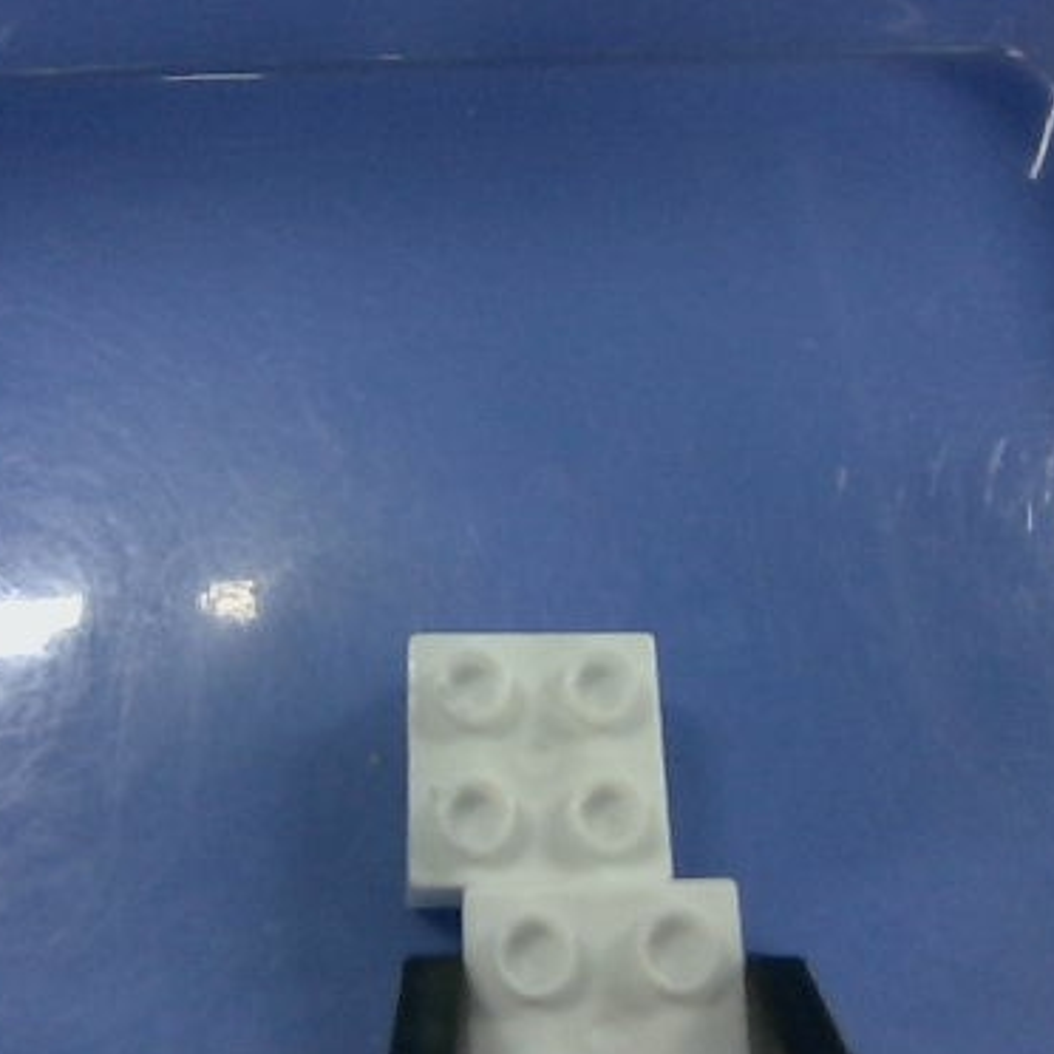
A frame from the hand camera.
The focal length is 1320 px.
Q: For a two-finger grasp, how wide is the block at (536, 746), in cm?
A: 3.1 cm.
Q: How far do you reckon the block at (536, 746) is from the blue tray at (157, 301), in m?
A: 0.098 m.
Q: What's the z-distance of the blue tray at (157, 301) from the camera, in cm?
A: 20.7 cm.
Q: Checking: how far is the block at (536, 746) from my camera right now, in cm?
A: 16.1 cm.
